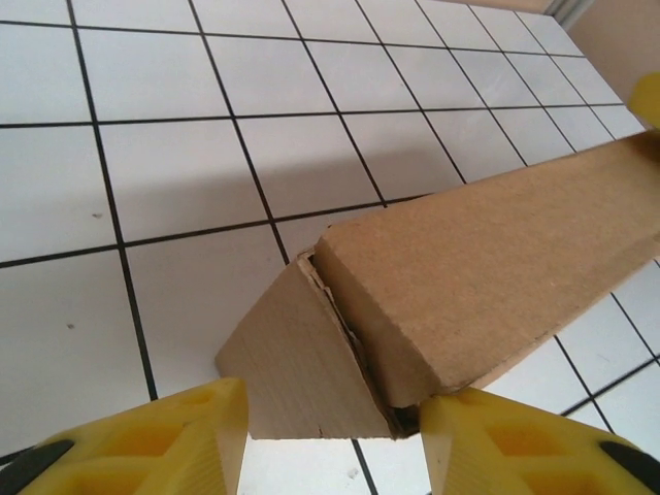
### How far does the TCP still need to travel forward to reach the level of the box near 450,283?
0.7 inches

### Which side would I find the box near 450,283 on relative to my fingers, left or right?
right

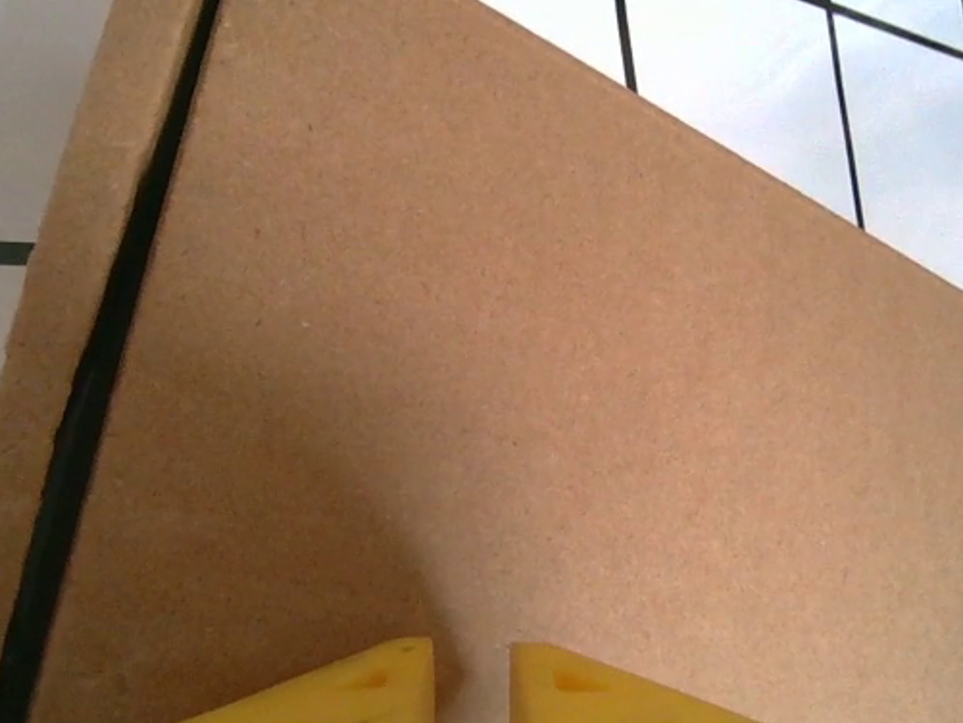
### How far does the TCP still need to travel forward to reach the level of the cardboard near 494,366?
1.3 inches

